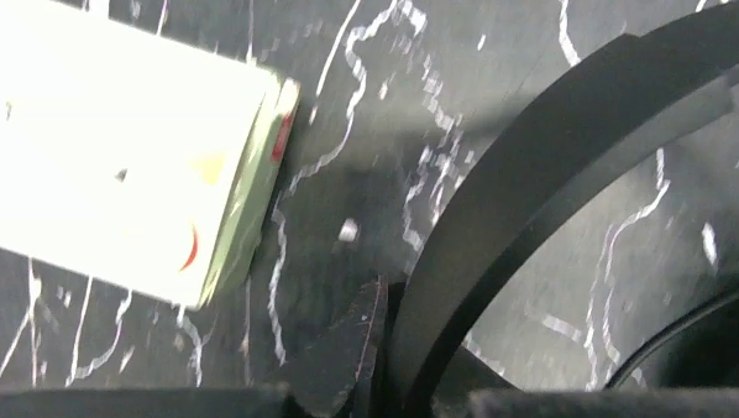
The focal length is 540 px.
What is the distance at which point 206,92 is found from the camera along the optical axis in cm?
11.9

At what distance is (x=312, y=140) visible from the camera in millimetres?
151

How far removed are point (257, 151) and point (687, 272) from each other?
12.2 centimetres

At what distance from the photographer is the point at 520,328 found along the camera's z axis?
14.9cm

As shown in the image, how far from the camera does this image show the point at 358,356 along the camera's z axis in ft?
0.311

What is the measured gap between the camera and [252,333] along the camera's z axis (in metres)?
0.154

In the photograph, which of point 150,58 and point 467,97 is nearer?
point 150,58

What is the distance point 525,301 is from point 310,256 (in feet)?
0.205

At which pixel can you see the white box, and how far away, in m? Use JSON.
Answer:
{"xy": [73, 179], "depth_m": 0.121}

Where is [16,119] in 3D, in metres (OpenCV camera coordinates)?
(-0.076, -0.019, 0.121)

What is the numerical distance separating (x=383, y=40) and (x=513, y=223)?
0.309ft

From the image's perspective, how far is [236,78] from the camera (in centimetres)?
11.9

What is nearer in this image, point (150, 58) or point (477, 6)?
point (150, 58)

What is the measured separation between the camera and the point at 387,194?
15.0 centimetres

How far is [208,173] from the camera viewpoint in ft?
0.391

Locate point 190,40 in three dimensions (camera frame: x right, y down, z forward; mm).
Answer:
(-49, -46, 152)

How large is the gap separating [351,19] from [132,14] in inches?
2.38
